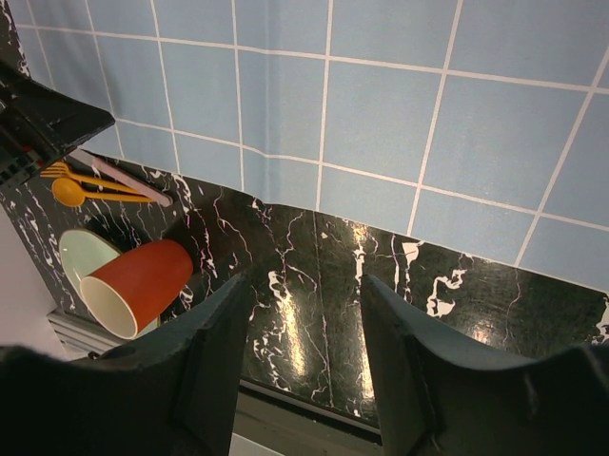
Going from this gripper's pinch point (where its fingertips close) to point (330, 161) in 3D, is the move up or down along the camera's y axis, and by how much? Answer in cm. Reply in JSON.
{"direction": "up", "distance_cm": 7.7}

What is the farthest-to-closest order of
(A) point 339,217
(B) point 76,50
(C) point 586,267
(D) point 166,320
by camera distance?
(D) point 166,320 → (B) point 76,50 → (A) point 339,217 → (C) point 586,267

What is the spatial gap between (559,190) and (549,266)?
0.197ft

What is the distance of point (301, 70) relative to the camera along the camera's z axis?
0.282 metres

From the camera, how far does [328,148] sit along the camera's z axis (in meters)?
0.303

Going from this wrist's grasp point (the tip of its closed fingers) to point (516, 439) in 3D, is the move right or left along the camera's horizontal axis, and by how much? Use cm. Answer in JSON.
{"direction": "right", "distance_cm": 2.7}

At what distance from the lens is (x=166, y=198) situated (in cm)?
41.6

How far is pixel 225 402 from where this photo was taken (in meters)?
0.104

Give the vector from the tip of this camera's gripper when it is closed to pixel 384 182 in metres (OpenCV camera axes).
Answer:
(0.063, -0.058, 0.146)

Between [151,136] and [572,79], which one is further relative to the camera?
[151,136]

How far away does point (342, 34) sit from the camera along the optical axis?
0.841 ft

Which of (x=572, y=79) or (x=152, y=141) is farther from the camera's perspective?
(x=152, y=141)

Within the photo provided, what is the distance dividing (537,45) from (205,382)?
0.246 meters

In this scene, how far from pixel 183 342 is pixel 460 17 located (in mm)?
240

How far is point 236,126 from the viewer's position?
0.333m

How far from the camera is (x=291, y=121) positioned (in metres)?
0.306

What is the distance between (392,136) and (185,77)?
19.3cm

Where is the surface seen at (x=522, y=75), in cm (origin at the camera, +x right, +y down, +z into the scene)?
(12.9, -9.5, 22.2)

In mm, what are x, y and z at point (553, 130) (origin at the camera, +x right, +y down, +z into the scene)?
(152, -63, 229)

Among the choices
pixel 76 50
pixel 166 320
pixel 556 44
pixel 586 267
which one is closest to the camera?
pixel 556 44

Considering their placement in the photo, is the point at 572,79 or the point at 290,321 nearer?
the point at 572,79

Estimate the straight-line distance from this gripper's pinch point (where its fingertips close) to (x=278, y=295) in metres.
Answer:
0.276

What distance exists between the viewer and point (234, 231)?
400 mm

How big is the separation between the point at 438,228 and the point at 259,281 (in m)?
0.211

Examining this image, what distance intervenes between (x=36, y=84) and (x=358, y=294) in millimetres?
342

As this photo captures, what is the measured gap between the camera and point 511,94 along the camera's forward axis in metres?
0.229

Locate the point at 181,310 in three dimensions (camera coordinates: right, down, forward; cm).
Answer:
(-18.0, 11.1, 52.7)
